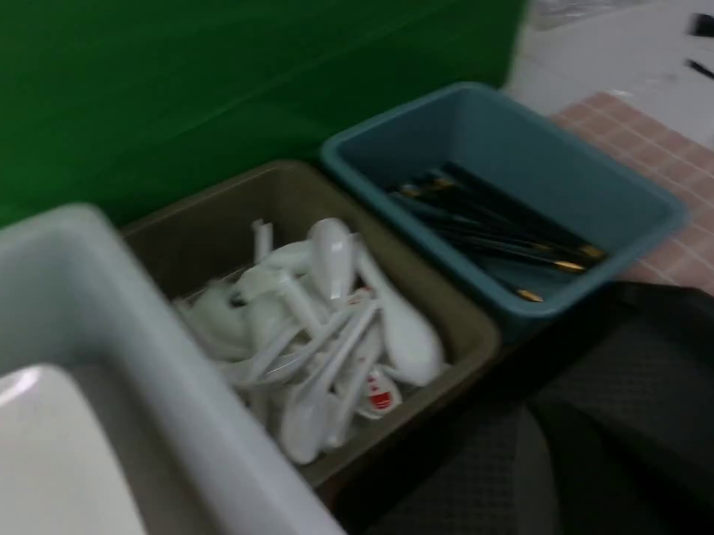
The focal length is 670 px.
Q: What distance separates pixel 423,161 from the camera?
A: 79 centimetres
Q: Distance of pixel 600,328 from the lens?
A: 65 centimetres
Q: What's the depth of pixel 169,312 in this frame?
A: 46 centimetres
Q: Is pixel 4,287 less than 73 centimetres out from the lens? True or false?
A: true
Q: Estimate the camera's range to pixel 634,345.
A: 64 centimetres
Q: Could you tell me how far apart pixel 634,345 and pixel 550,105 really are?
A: 41 centimetres
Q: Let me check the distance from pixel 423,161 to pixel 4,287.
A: 47 centimetres
